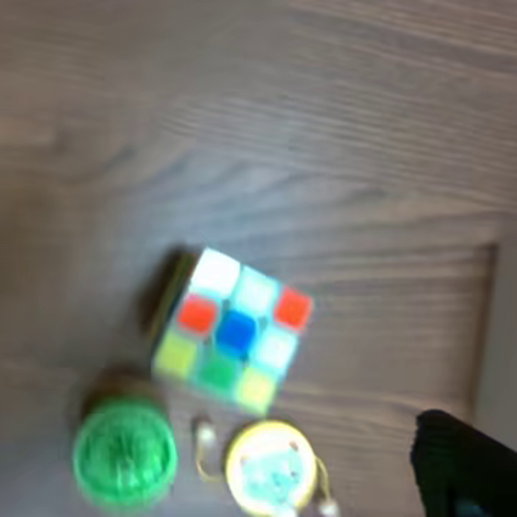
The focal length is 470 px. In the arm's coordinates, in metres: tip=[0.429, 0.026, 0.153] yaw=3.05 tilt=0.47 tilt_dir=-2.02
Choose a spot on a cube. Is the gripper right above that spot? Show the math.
Cube: at (233, 318)
Spot straight below the gripper: (151, 331)
Error right in the image ≈ 0.034 m
Error up in the image ≈ 0.007 m
Image right, in the arm's axes = (cos(yaw), sin(yaw)) = (cos(3.05), sin(3.05)) = (-0.996, 0.091)
Image up, in the arm's axes = (-sin(yaw), cos(yaw)) = (-0.091, -0.996)
Move = error right * image right + error up * image up = 0.034 * (-0.996, 0.091) + 0.007 * (-0.091, -0.996) = (-0.035, -0.004) m
Target = tip + move = (0.429, 0.026) + (-0.035, -0.004) = (0.394, 0.022) m
Length of the move = sqrt((-0.035)^2 + (-0.004)^2) = 0.035 m
Lined up (within 0.02 m)? 0.035 >= 0.02, so no
